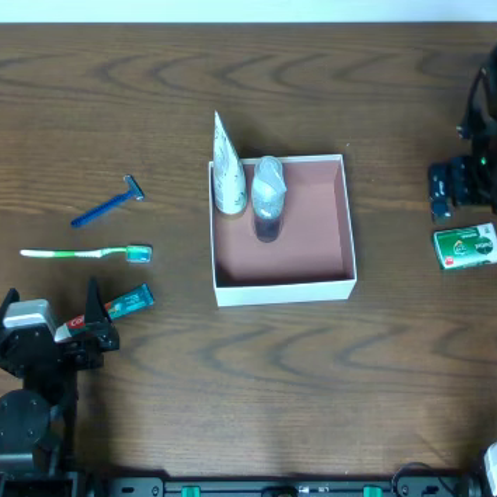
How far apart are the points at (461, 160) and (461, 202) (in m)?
0.057
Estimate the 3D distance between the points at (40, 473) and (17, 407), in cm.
7.8
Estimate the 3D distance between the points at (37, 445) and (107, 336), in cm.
15.4
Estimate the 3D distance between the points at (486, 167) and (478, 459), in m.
0.325
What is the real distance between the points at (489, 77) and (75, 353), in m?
0.539
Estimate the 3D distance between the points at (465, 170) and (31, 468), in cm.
56.9
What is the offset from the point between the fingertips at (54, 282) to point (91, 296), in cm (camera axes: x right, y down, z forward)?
5.3, 1.4, -3.3
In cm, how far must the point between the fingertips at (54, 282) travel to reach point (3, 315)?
6.9
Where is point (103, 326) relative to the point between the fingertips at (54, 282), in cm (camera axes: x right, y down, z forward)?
7.1, 4.5, -5.7
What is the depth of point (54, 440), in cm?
62.1
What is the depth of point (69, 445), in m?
0.665
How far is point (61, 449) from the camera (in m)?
0.654
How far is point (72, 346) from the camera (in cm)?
69.5
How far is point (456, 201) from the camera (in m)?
0.739
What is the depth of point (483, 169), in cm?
71.4
